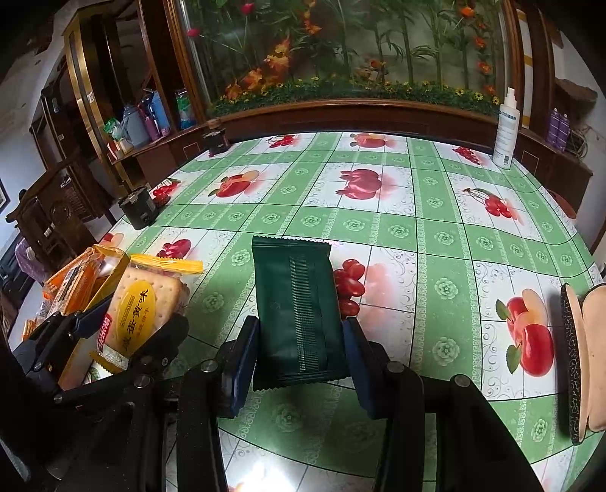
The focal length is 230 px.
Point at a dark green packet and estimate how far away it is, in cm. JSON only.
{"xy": [302, 347], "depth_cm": 11.2}
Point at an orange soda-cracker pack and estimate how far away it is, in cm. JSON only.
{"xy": [150, 291], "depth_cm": 14.0}
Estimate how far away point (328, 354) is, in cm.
11.2
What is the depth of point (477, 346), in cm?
13.1
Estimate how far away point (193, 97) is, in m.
1.040
